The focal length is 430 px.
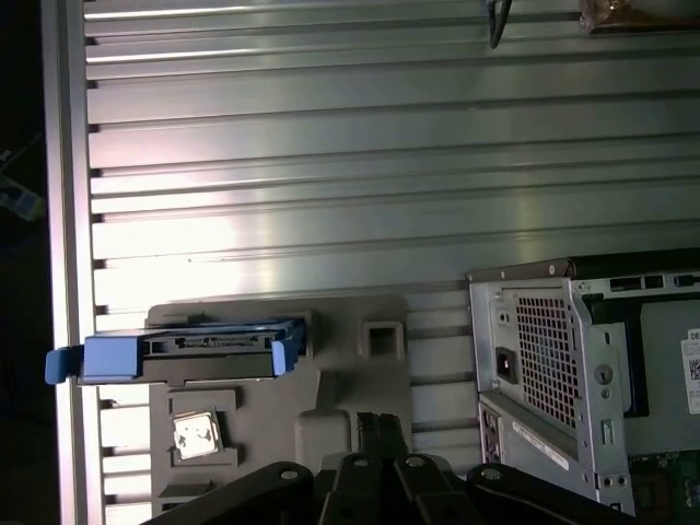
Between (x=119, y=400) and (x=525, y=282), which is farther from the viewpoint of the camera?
(x=119, y=400)

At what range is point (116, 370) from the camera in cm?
20.9

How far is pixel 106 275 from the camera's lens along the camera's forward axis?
0.369 metres

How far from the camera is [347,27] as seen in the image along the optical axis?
386 millimetres

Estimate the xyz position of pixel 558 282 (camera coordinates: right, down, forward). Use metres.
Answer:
(0.119, 0.008, 0.245)

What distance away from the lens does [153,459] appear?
1.163 feet

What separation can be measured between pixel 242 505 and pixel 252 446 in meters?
0.291

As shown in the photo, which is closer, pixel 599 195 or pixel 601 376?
pixel 601 376

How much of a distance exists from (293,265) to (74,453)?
242 mm

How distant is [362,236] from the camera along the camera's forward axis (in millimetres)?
377

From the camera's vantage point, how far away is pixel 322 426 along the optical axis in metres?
0.224

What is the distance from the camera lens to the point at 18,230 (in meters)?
1.139

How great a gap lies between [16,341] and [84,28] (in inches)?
41.67

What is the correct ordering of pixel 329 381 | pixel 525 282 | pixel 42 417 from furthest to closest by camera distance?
pixel 42 417
pixel 329 381
pixel 525 282

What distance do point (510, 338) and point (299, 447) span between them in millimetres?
184

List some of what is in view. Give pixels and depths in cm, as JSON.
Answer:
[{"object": "holder block", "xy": [361, 377], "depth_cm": 36.5}, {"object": "computer case", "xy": [547, 362], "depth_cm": 27.0}, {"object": "disk", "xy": [187, 352], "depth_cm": 21.5}]

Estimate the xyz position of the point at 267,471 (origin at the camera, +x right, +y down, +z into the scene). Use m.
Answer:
(-0.020, 0.049, 0.104)

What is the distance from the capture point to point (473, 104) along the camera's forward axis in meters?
0.386
